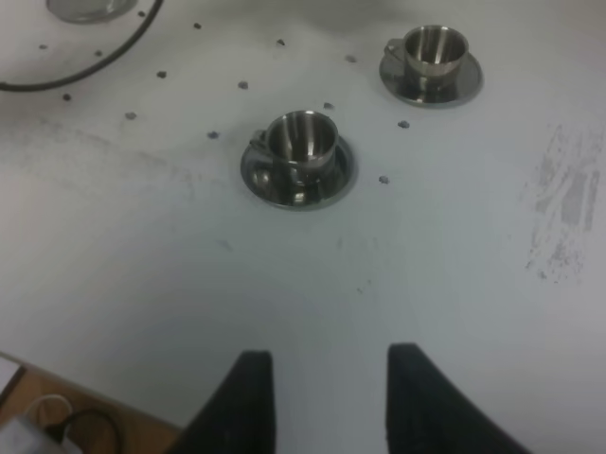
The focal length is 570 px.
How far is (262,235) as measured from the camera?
1.443ft

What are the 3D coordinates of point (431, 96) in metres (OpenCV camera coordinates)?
(0.118, -0.123, 0.521)

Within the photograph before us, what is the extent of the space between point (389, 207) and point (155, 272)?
187mm

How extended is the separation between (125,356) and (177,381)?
4.2 cm

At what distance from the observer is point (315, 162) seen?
0.434 metres

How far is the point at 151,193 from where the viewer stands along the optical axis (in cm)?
46.9

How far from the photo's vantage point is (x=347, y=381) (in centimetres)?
36.6

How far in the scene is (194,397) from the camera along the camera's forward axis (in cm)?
36.3

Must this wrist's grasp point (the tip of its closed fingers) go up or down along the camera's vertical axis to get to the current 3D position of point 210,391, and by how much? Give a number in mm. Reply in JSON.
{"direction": "down", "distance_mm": 71}

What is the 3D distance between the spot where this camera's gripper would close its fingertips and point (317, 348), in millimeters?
265

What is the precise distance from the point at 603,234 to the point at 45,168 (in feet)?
1.477

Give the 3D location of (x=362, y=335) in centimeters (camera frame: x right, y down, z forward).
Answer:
(4.1, 7.0, 38.6)

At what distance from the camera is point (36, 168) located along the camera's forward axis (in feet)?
1.608

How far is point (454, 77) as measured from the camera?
52.0 centimetres

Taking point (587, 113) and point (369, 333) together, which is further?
point (587, 113)

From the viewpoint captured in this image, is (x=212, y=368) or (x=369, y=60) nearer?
(x=212, y=368)

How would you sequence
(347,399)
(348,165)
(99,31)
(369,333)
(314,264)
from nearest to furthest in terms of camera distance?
(347,399)
(369,333)
(314,264)
(348,165)
(99,31)

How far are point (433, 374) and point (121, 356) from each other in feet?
1.055

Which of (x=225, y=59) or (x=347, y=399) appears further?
(x=225, y=59)

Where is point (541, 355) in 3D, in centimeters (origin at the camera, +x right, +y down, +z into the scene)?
(15.6, 8.0, 37.3)

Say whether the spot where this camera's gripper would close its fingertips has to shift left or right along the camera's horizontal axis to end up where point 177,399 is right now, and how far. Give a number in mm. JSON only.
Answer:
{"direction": "left", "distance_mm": 83}

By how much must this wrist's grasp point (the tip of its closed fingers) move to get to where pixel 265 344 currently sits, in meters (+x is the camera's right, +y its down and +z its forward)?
(-0.028, 0.046, 0.264)

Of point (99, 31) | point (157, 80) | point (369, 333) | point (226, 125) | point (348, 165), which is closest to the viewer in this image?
point (369, 333)

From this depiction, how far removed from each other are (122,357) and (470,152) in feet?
1.049

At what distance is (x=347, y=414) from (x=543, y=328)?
0.146 m

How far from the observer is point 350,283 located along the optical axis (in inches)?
16.18

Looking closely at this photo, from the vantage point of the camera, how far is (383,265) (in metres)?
0.420
